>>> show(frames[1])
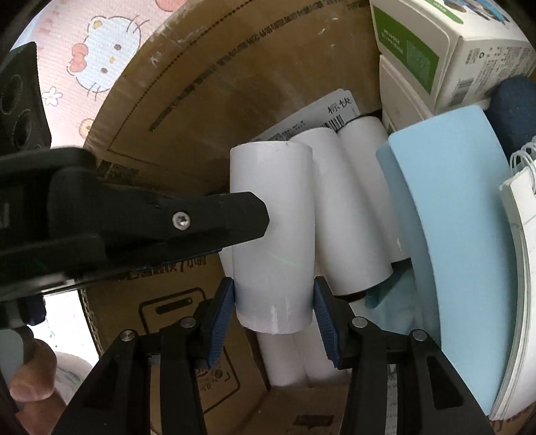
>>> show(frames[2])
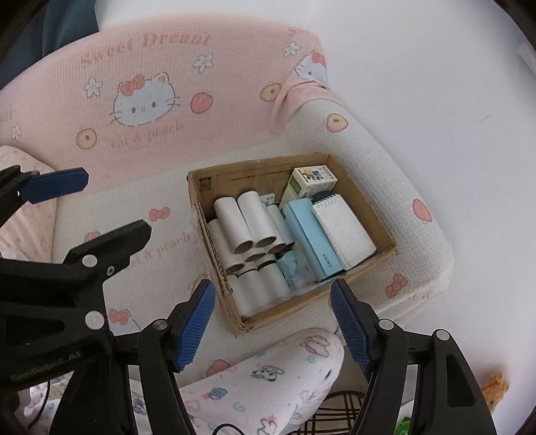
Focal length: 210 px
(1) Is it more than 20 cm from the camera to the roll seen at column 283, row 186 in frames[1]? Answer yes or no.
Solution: no
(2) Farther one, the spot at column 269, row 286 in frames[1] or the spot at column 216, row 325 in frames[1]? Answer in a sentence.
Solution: The spot at column 269, row 286 in frames[1] is further away.
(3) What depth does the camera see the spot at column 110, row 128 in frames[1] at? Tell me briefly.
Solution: Estimated at 10.4 cm.
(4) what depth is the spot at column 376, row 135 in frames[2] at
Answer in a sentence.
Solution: The camera is 54.2 cm from the spot at column 376, row 135 in frames[2].
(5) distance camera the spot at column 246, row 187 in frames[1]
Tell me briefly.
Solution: About 10.8 cm from the camera.
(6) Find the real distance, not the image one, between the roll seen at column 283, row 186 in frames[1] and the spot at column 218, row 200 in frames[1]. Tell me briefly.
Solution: About 4.3 cm, straight-line.
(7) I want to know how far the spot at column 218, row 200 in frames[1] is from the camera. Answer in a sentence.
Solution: It's roughly 7.4 cm from the lens.
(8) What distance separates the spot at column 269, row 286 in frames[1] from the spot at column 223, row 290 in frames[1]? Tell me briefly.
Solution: 2.3 cm or so.
